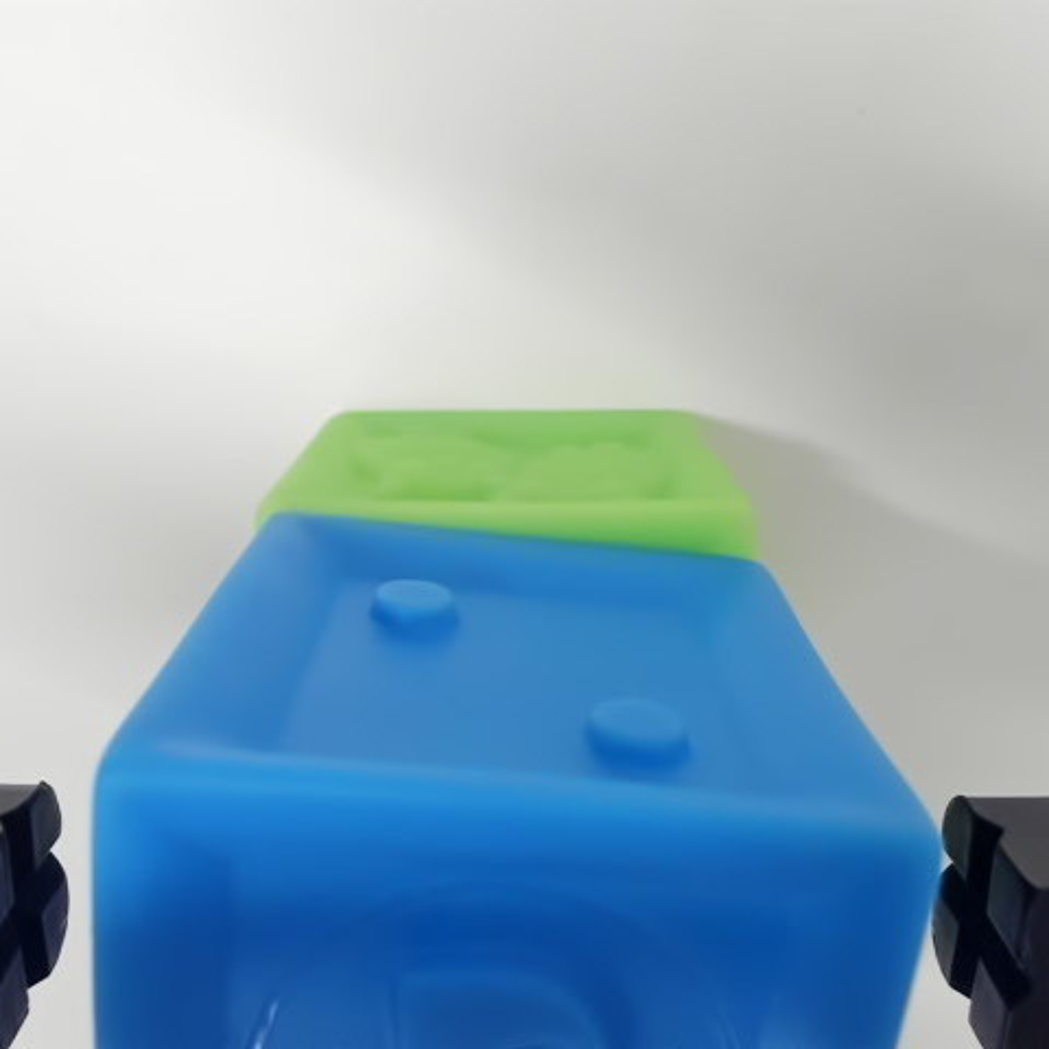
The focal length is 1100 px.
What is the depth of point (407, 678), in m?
0.087
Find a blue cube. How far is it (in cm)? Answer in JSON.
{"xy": [446, 787], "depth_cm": 7.3}
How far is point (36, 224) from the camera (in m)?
0.161
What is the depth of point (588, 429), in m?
0.161
